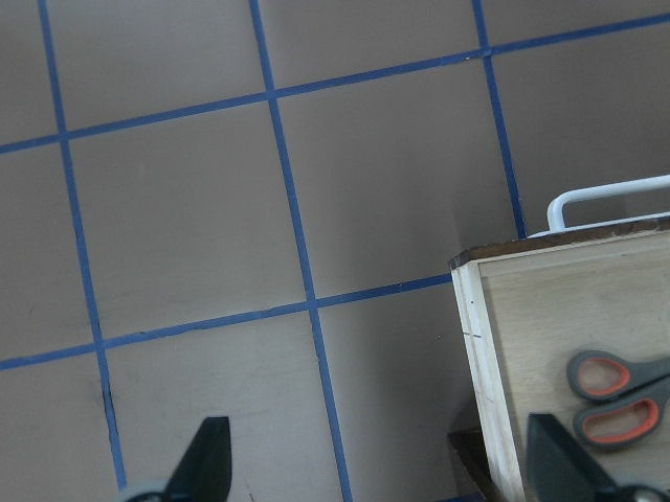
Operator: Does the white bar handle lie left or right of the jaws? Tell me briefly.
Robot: Right for the white bar handle.
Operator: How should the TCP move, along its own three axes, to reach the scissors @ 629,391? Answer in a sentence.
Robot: Move the gripper 22.8 cm to the right, 8.2 cm down and 22.9 cm forward.
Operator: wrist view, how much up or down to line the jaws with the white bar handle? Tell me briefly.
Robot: I'd say 8.5 cm up.
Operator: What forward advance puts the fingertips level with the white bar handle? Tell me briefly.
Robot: Still 23.9 cm.
